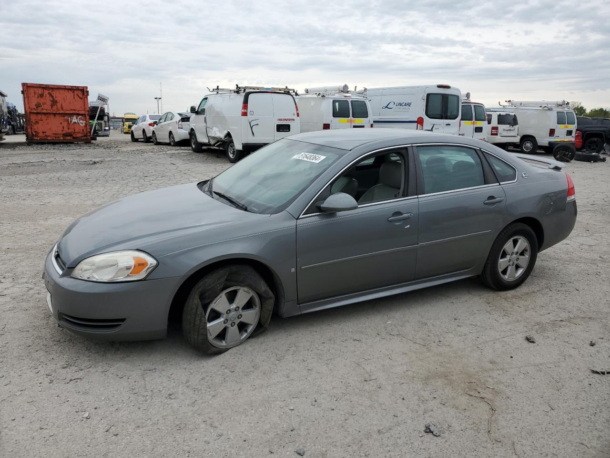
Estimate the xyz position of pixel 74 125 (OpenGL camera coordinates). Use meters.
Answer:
(-9.51, 4.26, -21.11)

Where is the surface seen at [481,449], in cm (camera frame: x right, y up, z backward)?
(92, -115, -268)

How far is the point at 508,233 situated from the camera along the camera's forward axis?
463cm

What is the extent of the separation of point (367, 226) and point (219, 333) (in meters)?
1.36

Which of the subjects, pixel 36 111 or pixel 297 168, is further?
pixel 36 111

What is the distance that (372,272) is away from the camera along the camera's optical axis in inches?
159

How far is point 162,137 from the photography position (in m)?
21.6

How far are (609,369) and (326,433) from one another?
211 centimetres

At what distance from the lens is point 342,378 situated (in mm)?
3309

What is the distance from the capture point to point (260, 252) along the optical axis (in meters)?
3.52

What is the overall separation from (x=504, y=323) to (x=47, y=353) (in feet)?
11.4

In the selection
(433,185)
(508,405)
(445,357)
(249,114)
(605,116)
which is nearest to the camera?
(508,405)

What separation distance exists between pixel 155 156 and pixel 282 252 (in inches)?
528

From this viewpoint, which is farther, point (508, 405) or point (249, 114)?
point (249, 114)

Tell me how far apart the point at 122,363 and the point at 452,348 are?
7.62ft

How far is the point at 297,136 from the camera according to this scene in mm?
4879

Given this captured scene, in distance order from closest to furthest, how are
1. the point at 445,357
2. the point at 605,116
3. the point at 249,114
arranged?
1. the point at 445,357
2. the point at 249,114
3. the point at 605,116

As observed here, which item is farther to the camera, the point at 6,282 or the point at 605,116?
the point at 605,116

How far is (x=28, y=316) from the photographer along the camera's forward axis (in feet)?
13.2

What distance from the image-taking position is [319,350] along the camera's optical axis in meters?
3.66

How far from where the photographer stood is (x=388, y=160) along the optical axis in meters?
4.36

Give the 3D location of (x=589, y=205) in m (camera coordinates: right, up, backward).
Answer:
(5.20, 0.42, -9.35)

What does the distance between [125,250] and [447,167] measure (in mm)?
2737
